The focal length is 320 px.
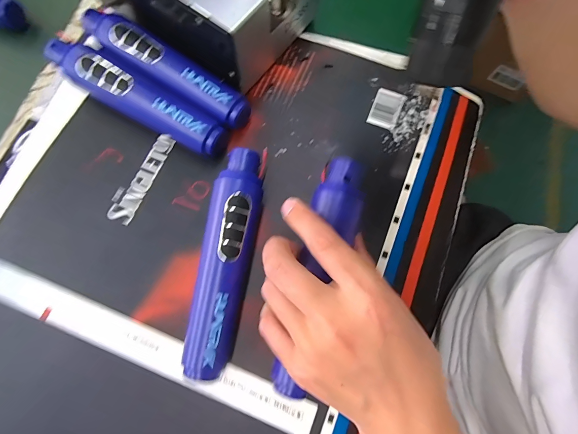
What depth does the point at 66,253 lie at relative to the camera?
26.5 centimetres

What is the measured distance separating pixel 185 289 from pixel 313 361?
0.123 m

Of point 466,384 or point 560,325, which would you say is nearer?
point 560,325

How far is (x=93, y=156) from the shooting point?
0.931 feet

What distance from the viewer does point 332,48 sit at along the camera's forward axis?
1.048 feet

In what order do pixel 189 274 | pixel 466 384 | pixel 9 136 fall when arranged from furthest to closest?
1. pixel 466 384
2. pixel 9 136
3. pixel 189 274

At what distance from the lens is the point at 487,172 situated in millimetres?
917

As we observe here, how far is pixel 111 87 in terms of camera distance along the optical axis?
0.268 m

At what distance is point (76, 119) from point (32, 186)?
0.070 metres

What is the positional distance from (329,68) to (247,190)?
0.162 metres

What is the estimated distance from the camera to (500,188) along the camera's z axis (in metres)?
0.940

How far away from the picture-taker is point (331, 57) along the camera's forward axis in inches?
12.47

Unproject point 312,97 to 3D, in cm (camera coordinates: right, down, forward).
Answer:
(2.3, -11.6, 30.7)

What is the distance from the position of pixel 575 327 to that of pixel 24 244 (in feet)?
1.504

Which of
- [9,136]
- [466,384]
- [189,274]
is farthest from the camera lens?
[466,384]

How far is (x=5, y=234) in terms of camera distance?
265mm

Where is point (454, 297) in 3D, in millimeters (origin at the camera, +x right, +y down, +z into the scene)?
(204, 99, 389)

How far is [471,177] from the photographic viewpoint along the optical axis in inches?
36.81

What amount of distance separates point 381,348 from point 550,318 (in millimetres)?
210

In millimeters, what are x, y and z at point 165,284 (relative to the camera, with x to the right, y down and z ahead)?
(-101, 56, 261)

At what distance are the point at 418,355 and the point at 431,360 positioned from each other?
0.017 m

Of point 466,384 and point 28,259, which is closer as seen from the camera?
point 28,259

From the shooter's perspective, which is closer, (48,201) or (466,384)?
(48,201)
